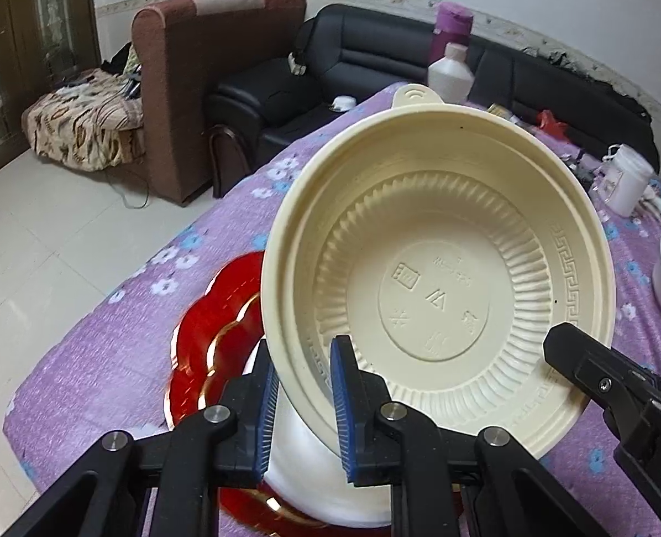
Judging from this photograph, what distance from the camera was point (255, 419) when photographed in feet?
0.26

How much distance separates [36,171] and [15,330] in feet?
4.61

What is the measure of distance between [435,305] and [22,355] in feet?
4.67

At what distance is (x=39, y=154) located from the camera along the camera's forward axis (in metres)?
1.65

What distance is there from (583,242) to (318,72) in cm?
161.7

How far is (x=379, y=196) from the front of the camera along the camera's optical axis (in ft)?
0.49

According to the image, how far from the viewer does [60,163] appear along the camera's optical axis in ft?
5.54

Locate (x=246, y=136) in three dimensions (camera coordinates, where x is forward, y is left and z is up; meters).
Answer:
(1.267, 0.333, 0.528)

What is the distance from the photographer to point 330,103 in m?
1.47

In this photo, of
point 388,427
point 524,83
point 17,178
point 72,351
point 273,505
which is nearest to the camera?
point 388,427

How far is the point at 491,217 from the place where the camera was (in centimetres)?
15.5

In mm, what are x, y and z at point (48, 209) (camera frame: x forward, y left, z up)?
(1392, 1557, 320)

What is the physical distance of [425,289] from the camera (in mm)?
156

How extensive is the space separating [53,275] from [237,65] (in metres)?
1.24

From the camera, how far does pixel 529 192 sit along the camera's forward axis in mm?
136

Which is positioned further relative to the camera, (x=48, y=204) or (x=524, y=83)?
(x=48, y=204)

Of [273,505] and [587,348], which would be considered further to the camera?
[273,505]

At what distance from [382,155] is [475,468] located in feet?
0.39

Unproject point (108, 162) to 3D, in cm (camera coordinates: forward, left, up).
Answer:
(138.9, 110.6, 52.9)

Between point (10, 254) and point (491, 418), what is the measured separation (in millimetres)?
1970

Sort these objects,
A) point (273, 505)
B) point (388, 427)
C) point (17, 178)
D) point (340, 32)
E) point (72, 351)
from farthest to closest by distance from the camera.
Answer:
point (17, 178) > point (340, 32) > point (72, 351) > point (273, 505) > point (388, 427)

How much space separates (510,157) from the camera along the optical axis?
0.13 m

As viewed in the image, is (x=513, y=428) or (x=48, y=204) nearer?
(x=513, y=428)
